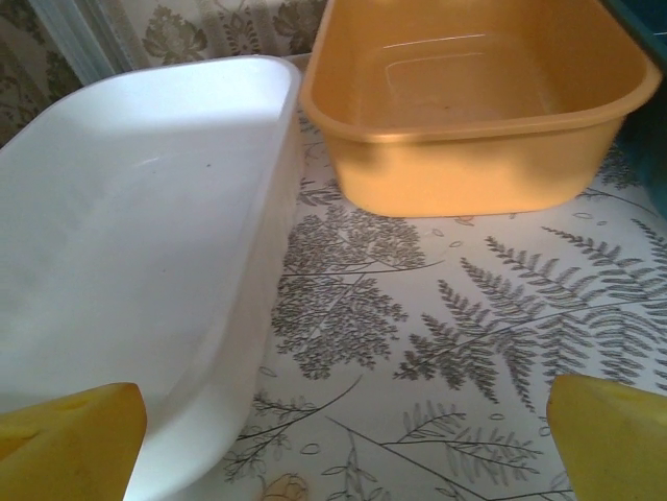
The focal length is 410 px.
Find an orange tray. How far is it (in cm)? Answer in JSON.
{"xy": [469, 157], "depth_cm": 18.0}
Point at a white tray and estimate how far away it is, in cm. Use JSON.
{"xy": [136, 271], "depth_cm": 23.5}
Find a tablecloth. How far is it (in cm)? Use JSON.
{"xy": [438, 344], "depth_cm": 17.4}
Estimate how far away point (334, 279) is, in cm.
20.6
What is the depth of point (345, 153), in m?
0.193
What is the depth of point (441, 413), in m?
0.156
